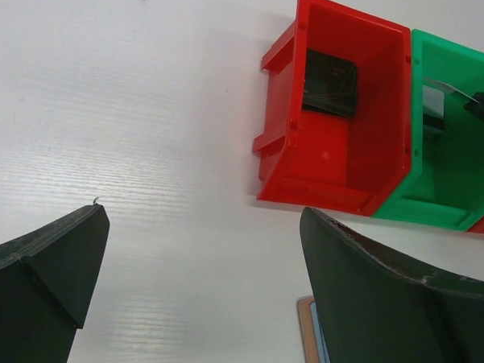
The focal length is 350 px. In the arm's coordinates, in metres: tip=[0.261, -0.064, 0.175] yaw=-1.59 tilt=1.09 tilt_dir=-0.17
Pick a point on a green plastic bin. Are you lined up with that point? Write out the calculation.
Green plastic bin: at (456, 183)
Spot straight below the gripper: (157, 225)
Error right in the image ≈ 0.321 m
Error up in the image ≈ 0.048 m
Image right, in the arm's axes = (cos(yaw), sin(yaw)) = (cos(-1.59), sin(-1.59)) = (-0.019, -1.000)
Image up, in the arm's axes = (-sin(yaw), cos(yaw)) = (1.000, -0.019)
Move = error right × image right + error up × image up = 0.321 × (-0.019, -1.000) + 0.048 × (1.000, -0.019) = (0.042, -0.322) m
Goal = tip + move = (0.261, -0.064) + (0.042, -0.322) = (0.303, -0.386) m
Length of the move = √(0.042² + (-0.322)²) = 0.325 m
Lined up (within 0.02 m)? 0.325 ≥ 0.02, so no
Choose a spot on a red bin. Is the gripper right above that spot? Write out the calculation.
Red bin: at (335, 158)
Spot straight below the gripper: (157, 225)
Error right in the image ≈ 0.186 m
Error up in the image ≈ 0.074 m
Image right, in the arm's axes = (cos(yaw), sin(yaw)) = (cos(-1.59), sin(-1.59)) = (-0.019, -1.000)
Image up, in the arm's axes = (-sin(yaw), cos(yaw)) = (1.000, -0.019)
Move = error right × image right + error up × image up = 0.186 × (-0.019, -1.000) + 0.074 × (1.000, -0.019) = (0.070, -0.187) m
Goal = tip + move = (0.261, -0.064) + (0.070, -0.187) = (0.331, -0.251) m
Length of the move = √(0.070² + (-0.187)²) = 0.200 m
Lined up (within 0.02 m)? 0.200 ≥ 0.02, so no
